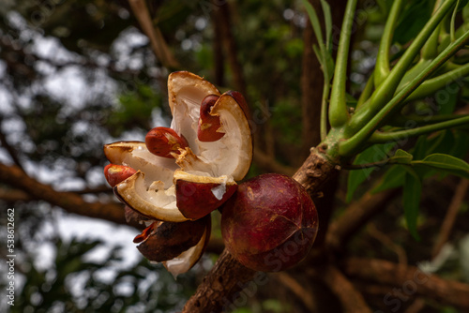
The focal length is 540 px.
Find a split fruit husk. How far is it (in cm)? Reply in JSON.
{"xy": [185, 167], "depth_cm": 24.8}
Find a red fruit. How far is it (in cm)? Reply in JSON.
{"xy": [269, 223], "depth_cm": 23.0}
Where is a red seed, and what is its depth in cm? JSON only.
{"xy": [164, 141], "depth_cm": 25.2}
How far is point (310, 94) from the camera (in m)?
0.445
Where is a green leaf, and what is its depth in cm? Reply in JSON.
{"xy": [412, 201], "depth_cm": 34.1}
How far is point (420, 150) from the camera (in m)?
0.337
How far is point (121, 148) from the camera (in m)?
0.258
